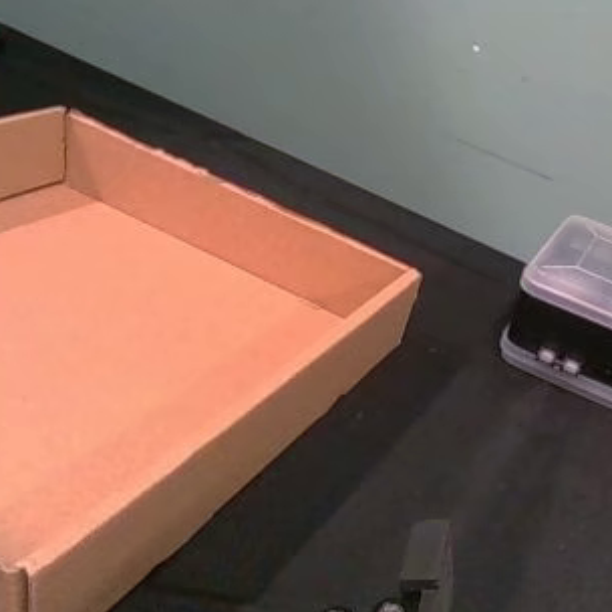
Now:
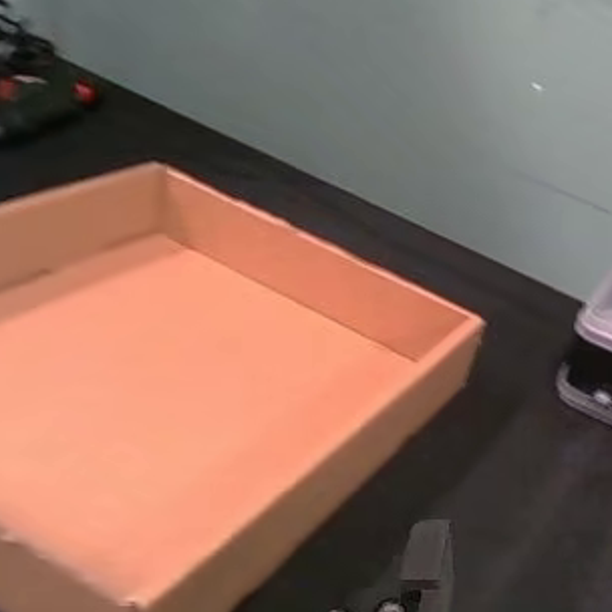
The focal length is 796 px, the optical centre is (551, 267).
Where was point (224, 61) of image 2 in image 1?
[140, 18]
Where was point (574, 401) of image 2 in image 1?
[516, 360]
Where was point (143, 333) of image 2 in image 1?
[43, 287]
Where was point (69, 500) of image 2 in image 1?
out of view
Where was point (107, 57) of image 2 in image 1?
[9, 12]
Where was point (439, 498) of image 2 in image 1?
[375, 459]
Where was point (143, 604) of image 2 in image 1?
[35, 572]
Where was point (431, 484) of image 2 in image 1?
[366, 444]
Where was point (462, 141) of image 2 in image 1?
[396, 106]
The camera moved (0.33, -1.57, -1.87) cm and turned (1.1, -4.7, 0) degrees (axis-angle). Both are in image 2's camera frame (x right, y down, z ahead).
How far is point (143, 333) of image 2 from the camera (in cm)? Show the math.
In image 1: (43, 287)
Lens distortion: too large to triangulate
Depth by eye ≈ 35.9 cm
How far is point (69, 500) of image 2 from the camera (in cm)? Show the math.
In image 1: out of view, so can't triangulate
Depth by eye ≈ 27.4 cm
